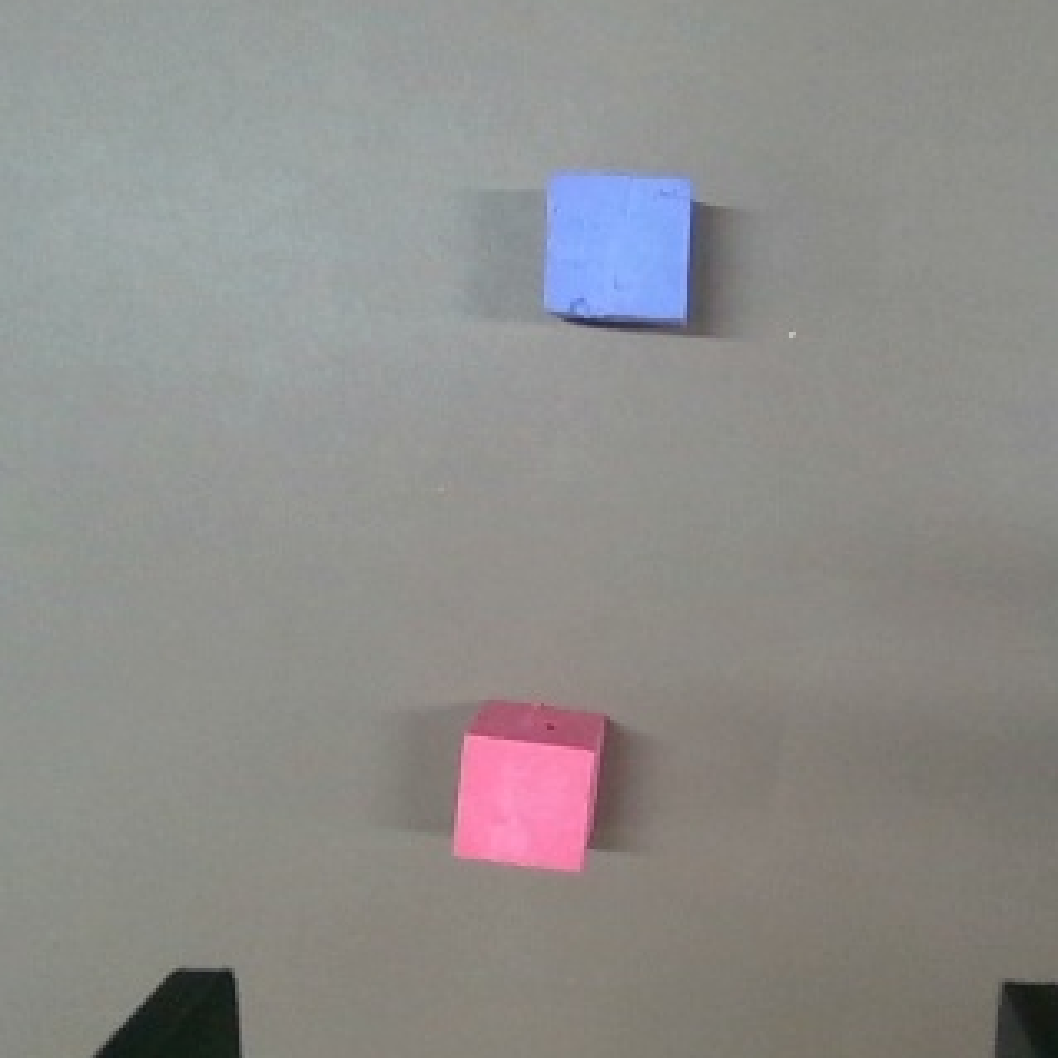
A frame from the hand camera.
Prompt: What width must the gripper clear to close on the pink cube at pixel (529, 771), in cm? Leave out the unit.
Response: 6.2

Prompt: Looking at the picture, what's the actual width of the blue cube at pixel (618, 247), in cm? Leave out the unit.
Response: 5.9

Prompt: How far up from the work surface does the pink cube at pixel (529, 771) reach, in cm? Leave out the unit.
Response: 5.5

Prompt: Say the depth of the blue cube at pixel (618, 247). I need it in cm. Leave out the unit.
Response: 54.7

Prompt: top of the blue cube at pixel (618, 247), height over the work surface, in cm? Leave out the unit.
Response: 5.8

